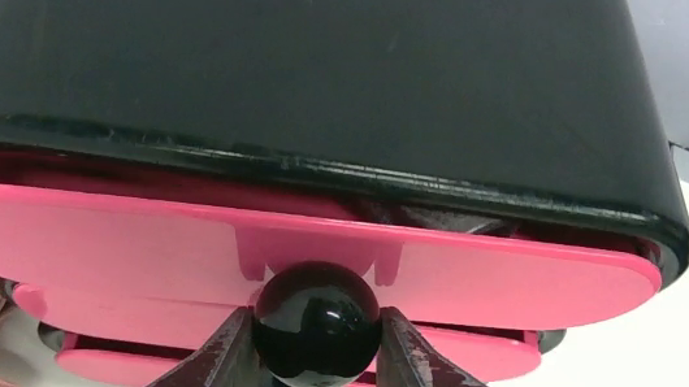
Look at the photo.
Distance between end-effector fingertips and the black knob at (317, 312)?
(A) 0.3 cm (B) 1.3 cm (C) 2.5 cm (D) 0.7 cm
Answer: (C) 2.5 cm
